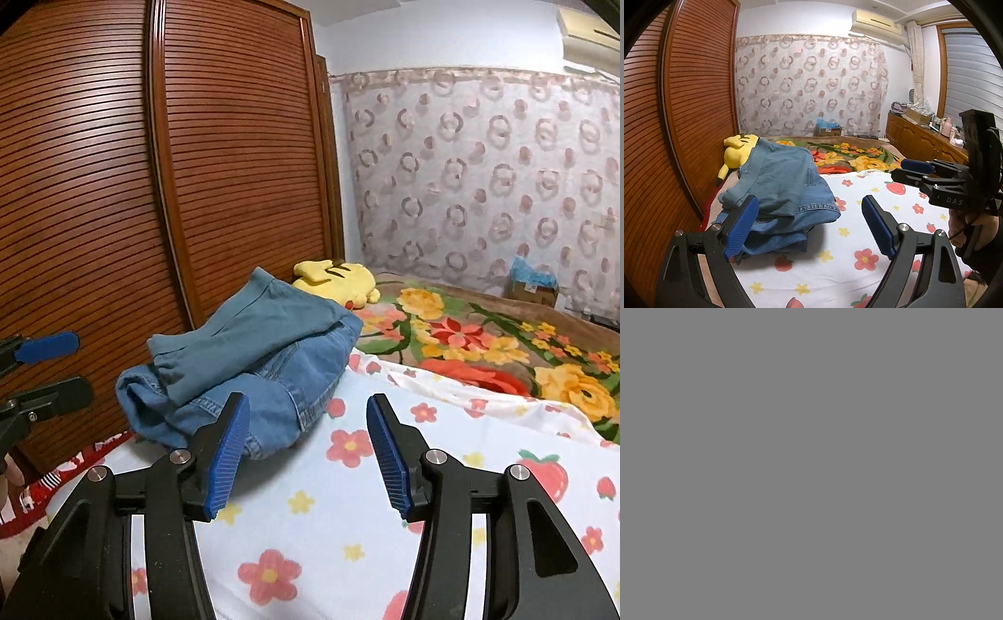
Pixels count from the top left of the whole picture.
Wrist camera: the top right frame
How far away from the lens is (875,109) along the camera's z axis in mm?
1931

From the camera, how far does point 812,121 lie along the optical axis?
2022mm

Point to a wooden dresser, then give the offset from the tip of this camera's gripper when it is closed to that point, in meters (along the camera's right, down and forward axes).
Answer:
(920, 141), offset (1.320, -0.249, 1.243)

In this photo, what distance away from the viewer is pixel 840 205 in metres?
0.342

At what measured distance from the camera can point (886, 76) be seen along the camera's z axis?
170.4 cm

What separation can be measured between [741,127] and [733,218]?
2198 mm

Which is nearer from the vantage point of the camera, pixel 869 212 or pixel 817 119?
pixel 869 212

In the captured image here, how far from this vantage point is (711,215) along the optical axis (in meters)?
0.503

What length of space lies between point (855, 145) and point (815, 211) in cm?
122.6

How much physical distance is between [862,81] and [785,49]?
114.3cm

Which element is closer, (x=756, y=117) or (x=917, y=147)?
(x=917, y=147)

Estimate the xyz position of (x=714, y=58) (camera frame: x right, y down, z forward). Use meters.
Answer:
(-0.575, -0.617, 0.585)

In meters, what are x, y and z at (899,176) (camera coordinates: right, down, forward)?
(0.143, 0.026, 0.201)

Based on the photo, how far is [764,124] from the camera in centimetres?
199.1

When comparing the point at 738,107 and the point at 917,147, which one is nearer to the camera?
the point at 917,147

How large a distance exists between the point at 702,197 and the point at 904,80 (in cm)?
277.5

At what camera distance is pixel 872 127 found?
81.08 inches

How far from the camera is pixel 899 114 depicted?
176.7cm

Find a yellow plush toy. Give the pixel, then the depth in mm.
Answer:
[738, 151], 817 mm
